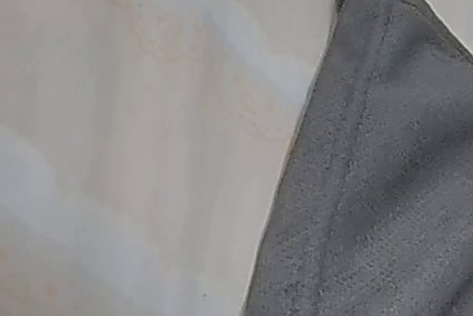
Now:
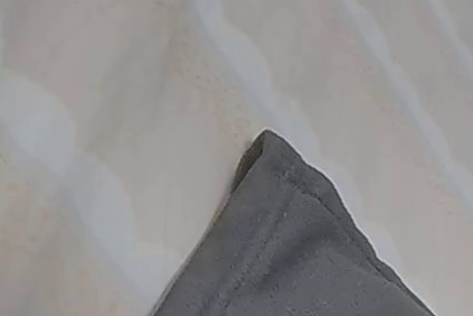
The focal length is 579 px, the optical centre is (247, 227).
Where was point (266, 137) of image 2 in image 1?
out of view
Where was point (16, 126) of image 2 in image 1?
out of view
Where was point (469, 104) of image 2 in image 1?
out of view
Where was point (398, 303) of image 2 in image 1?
out of view
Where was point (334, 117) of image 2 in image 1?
out of view
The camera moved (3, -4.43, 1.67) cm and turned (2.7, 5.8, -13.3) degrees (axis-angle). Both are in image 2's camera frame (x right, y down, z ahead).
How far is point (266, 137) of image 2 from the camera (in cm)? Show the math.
Match in image 1: out of view, so can't triangulate
Depth by eye ≈ 17.5 cm
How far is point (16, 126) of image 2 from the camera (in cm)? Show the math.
Match in image 1: out of view, so can't triangulate
Depth by eye ≈ 13.3 cm
